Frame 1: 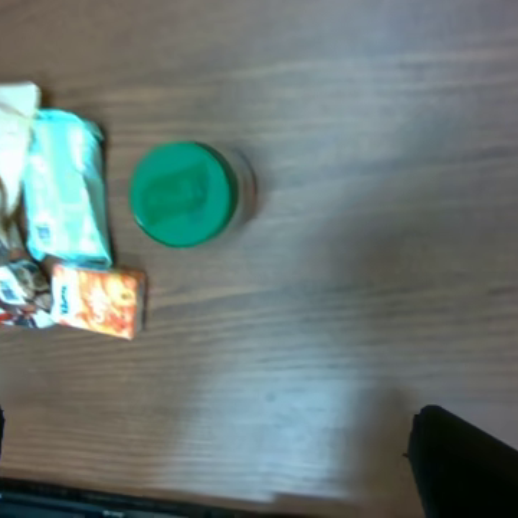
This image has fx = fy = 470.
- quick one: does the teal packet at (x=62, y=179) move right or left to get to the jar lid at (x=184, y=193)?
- Right.
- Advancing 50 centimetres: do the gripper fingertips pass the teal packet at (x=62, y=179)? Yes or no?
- Yes.
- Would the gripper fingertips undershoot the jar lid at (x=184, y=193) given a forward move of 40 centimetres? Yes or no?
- No.
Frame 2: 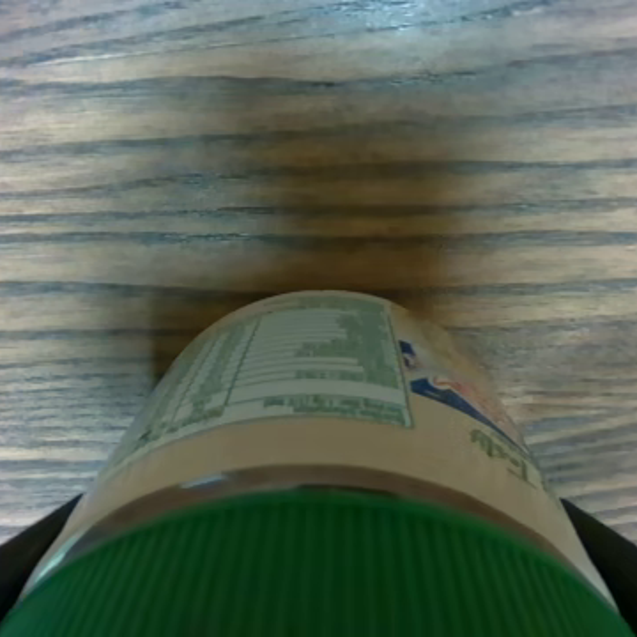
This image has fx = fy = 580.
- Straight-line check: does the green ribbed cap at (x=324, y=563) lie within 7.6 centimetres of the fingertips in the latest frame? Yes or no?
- Yes.
